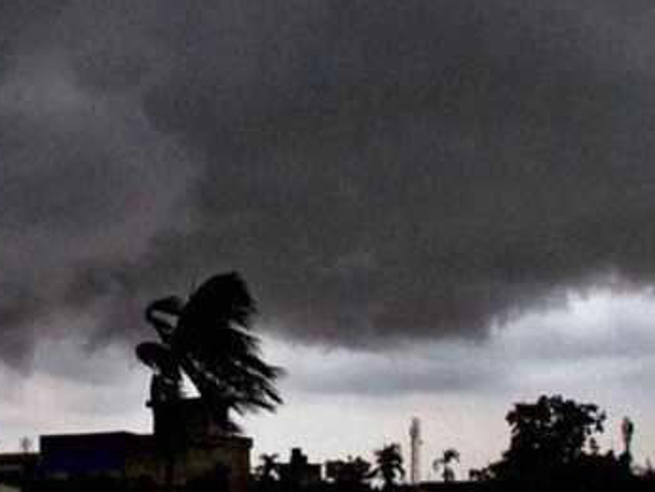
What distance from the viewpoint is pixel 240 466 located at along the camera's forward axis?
5742 centimetres

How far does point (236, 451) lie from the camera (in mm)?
57186

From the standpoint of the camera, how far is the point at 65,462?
6185 centimetres

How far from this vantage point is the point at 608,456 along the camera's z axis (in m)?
32.4

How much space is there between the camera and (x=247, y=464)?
58.3 m

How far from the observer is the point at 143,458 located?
56491 millimetres

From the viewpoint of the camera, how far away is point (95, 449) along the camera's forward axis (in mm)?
61465
